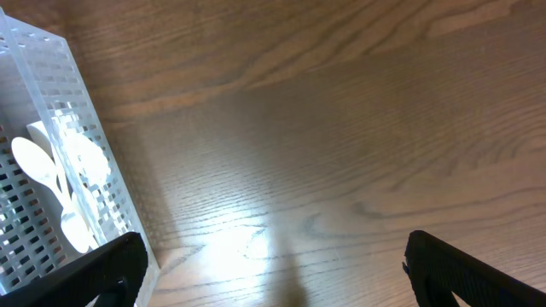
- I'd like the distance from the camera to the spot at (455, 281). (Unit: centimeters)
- 7.1 centimeters.
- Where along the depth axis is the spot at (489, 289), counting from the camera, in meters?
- 0.060 meters.
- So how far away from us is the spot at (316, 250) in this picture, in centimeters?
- 38.3 centimeters.
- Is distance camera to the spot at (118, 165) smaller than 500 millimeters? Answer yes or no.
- Yes.
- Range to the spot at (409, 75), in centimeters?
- 33.5 centimeters.
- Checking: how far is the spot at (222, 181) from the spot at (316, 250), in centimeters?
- 16.3 centimeters.
